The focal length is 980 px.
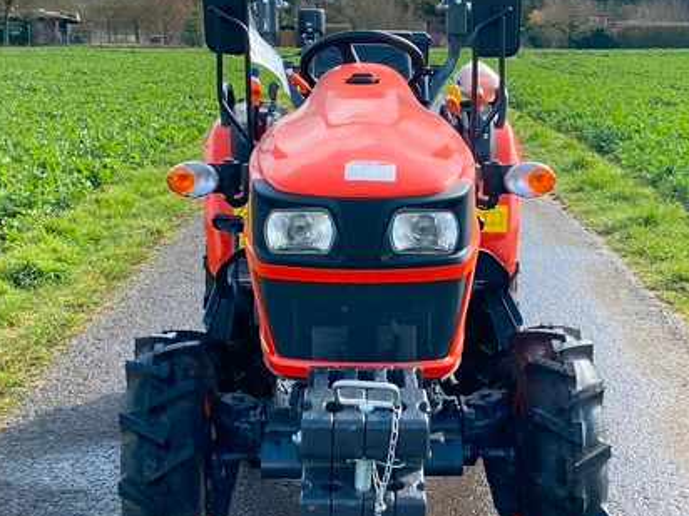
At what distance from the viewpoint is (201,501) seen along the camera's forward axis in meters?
2.87

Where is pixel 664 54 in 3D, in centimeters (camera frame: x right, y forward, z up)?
(1468, 4398, 936)

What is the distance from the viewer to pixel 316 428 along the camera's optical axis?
2.46 metres

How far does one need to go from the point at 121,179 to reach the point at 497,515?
8.17m

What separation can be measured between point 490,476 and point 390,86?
1.35 m

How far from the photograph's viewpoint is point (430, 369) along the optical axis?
9.14 ft

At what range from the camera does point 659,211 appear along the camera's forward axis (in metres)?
8.76

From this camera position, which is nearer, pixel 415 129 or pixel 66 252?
pixel 415 129

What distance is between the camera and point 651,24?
5745cm

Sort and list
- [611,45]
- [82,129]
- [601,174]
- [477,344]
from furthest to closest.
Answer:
[611,45]
[82,129]
[601,174]
[477,344]

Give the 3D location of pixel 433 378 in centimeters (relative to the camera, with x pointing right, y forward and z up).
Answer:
(26, 287, -35)

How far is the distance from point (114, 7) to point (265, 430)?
197ft

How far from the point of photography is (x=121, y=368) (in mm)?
5203

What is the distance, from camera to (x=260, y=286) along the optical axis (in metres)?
2.72

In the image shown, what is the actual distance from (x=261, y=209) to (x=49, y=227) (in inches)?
244

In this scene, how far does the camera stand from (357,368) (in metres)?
2.71

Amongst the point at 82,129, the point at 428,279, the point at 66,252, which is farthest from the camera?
the point at 82,129

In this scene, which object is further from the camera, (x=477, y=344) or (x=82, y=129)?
(x=82, y=129)

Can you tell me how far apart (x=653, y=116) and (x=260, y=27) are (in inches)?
483

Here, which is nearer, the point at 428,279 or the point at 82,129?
the point at 428,279

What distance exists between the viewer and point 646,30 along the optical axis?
2166 inches

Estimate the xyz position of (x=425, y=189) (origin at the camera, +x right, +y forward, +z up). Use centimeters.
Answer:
(21, 254, 18)

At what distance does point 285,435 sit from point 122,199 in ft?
23.9
